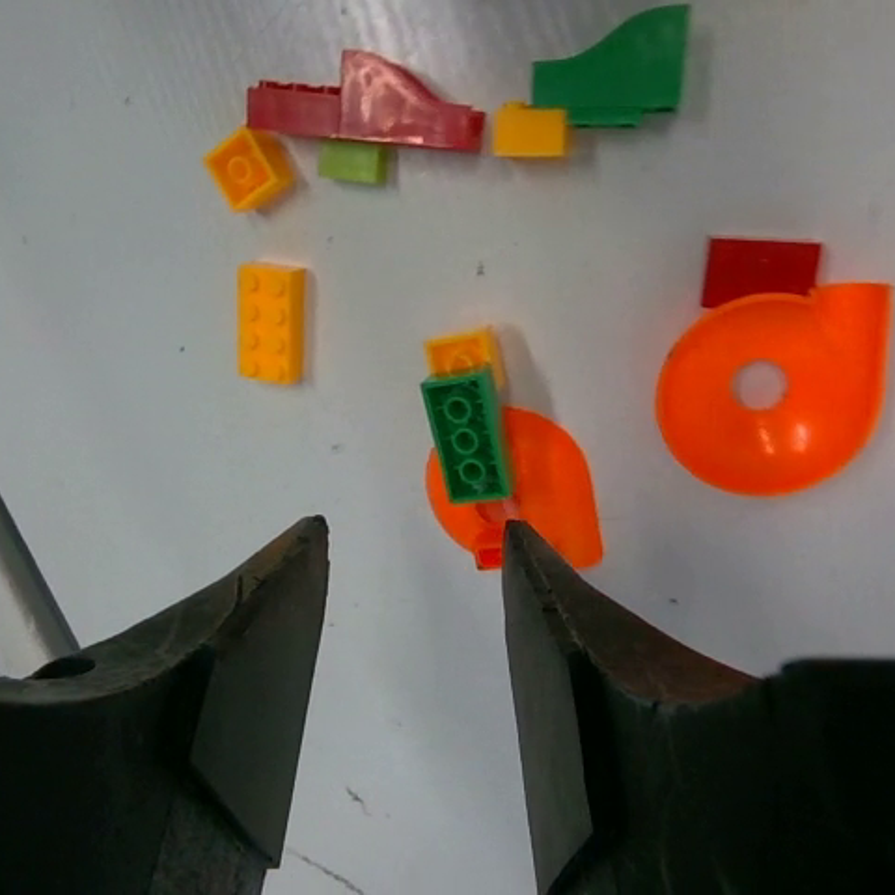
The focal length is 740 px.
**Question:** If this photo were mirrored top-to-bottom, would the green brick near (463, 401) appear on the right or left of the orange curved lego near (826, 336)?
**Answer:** left

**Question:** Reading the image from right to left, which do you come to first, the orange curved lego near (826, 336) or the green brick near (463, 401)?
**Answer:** the orange curved lego

